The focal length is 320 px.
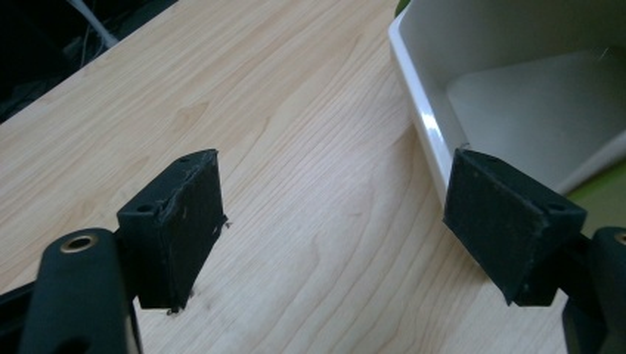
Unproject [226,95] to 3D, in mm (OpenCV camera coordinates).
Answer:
(-75, -72, 279)

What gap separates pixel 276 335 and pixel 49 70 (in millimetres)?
1574

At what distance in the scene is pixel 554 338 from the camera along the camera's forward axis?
14.4cm

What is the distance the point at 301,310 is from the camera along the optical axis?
0.568 ft

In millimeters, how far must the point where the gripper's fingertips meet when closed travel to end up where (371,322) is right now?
91

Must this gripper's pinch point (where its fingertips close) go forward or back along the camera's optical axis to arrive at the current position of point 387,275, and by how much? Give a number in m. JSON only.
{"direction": "forward", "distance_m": 0.061}

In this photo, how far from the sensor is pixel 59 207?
25.2 cm

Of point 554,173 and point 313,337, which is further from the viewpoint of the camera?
point 554,173

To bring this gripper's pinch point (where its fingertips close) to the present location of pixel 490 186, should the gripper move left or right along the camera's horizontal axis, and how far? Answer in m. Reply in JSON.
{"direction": "right", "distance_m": 0.036}

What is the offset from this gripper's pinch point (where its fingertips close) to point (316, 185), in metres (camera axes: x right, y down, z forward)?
(-0.008, 0.003, 0.100)

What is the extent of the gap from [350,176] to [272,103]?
0.318 ft

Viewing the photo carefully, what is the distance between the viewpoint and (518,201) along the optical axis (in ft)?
0.243

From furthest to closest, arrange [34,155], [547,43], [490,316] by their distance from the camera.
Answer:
[34,155], [547,43], [490,316]

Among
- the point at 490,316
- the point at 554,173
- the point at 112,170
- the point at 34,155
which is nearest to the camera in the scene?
the point at 490,316

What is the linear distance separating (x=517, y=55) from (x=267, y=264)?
21.8cm

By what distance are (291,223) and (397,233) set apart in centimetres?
6.4

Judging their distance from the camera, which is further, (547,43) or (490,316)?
(547,43)

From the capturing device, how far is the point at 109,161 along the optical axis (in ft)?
0.876

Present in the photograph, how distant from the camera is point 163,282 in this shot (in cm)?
7.4

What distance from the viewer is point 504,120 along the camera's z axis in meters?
0.210

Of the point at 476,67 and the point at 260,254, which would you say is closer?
the point at 260,254

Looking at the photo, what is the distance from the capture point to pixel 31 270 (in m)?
0.225

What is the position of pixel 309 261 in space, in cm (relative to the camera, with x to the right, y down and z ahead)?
(-0.2, 4.9, 18.6)

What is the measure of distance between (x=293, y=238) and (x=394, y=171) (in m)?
0.077

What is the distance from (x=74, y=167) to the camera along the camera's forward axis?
272 mm

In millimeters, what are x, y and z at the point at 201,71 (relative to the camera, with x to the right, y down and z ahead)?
(-107, -101, 305)

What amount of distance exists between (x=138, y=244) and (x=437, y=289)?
0.145 meters
